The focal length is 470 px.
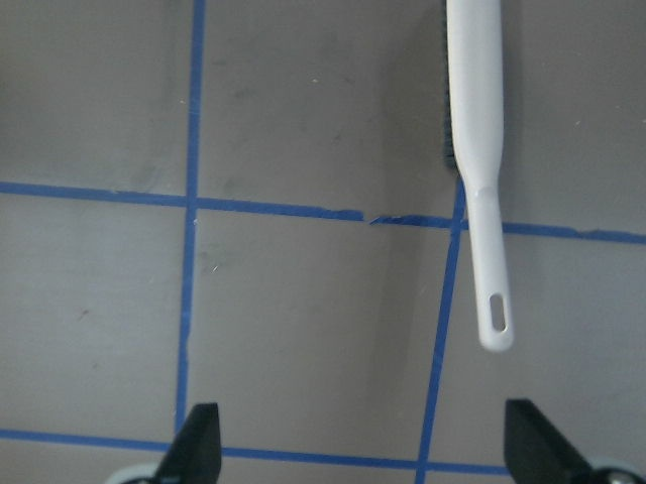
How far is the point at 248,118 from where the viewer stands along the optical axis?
0.400 meters

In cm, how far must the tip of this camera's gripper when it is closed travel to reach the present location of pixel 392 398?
30.4

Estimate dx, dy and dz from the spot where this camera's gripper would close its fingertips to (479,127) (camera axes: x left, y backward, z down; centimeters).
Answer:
(-10.4, -18.9, -14.5)

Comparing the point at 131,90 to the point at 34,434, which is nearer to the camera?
the point at 131,90

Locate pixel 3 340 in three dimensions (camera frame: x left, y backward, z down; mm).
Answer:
(299, -434, 90)

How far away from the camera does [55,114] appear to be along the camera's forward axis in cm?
39.9

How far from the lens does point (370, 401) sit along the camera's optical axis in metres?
0.447

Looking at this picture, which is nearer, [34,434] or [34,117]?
[34,117]

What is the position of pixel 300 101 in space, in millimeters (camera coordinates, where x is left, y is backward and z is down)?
(20, -398, -121)

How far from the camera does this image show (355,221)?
0.416m

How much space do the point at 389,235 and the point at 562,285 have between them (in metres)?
0.166

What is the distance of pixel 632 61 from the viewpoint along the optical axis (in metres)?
0.392

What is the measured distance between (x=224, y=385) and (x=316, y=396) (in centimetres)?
8.8

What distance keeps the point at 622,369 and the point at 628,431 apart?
6.6cm

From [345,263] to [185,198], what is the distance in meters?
0.153

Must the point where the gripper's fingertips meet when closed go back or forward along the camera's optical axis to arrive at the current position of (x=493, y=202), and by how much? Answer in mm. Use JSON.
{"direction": "forward", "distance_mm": 193}

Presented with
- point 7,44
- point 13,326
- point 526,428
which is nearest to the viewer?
point 526,428

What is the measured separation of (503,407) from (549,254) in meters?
0.154

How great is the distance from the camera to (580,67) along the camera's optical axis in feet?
1.289

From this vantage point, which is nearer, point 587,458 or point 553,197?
point 553,197

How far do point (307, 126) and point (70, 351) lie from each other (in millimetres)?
302

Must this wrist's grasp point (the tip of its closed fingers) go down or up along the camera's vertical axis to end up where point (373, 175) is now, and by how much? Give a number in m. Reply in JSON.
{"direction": "up", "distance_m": 0.117}

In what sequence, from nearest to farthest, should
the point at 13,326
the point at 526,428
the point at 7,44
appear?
the point at 526,428, the point at 7,44, the point at 13,326

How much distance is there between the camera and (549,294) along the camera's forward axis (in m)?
0.428

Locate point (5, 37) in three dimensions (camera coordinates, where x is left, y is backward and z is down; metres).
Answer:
(0.266, -0.388, -0.172)

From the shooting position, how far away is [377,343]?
0.436m

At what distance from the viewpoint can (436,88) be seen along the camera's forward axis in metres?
0.396
